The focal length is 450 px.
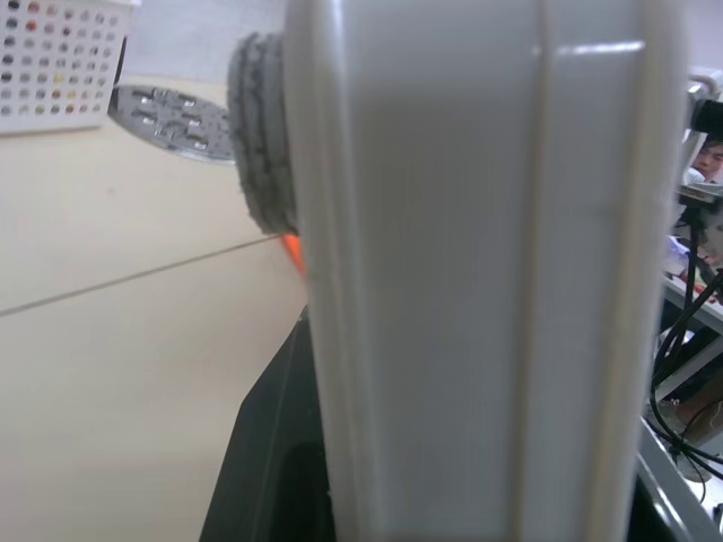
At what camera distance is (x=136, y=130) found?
0.449 meters

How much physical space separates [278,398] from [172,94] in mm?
578

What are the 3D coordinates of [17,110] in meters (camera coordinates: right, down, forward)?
(-0.291, -0.138, 0.372)

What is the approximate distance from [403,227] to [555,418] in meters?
0.032

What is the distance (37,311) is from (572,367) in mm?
300

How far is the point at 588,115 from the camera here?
0.047 metres

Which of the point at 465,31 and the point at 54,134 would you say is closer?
the point at 465,31

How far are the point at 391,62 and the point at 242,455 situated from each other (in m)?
0.053

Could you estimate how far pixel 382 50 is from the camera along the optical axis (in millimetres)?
46

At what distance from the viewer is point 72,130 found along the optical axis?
0.409 meters

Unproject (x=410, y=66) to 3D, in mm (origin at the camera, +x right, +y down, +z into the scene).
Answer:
(5, -21, 46)

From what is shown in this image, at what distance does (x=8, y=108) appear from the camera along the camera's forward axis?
367 millimetres

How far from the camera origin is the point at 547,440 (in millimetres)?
57

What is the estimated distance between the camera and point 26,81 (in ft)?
1.195

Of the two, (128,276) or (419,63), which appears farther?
(128,276)

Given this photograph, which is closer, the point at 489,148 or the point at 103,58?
the point at 489,148

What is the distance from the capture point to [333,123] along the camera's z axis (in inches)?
1.87

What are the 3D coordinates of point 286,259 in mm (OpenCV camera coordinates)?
(-67, -12, 399)

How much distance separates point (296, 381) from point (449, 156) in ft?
0.132

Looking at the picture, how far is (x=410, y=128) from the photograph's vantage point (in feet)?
0.154
